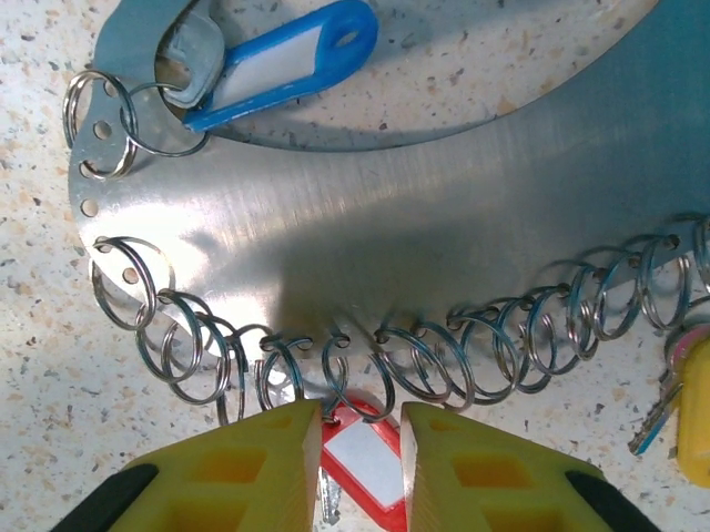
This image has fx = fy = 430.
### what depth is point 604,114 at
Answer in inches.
4 in

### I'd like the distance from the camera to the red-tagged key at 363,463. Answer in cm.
12 cm

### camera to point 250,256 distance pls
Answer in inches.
4 in

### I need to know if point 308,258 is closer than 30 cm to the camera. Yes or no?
yes

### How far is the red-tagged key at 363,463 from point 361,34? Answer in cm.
11 cm

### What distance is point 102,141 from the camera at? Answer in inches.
4 in

